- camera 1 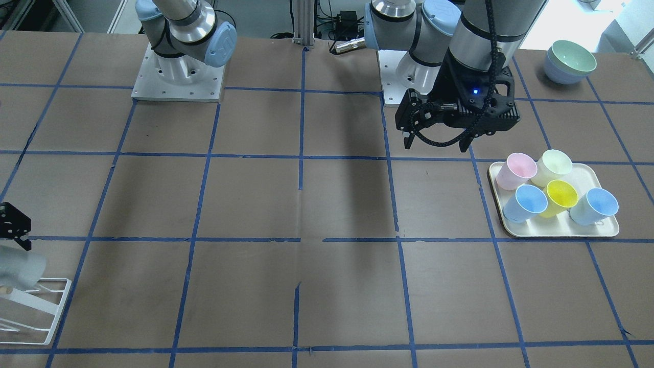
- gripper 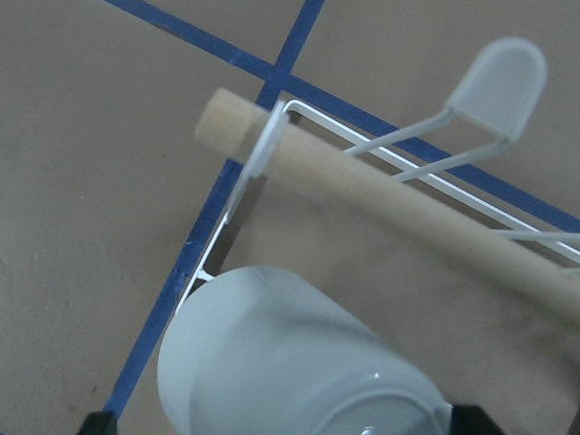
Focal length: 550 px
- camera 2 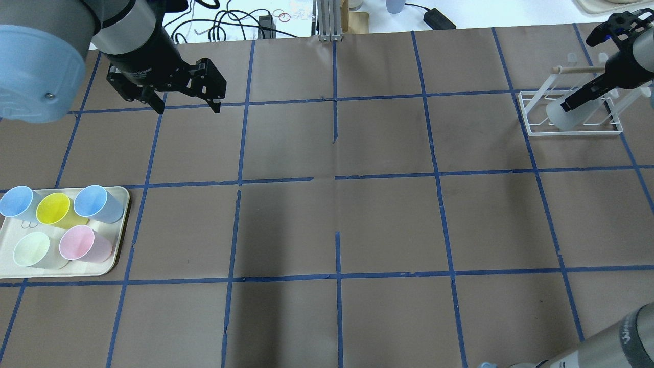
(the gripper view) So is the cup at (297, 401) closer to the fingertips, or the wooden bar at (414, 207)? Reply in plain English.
The cup is the nearer one.
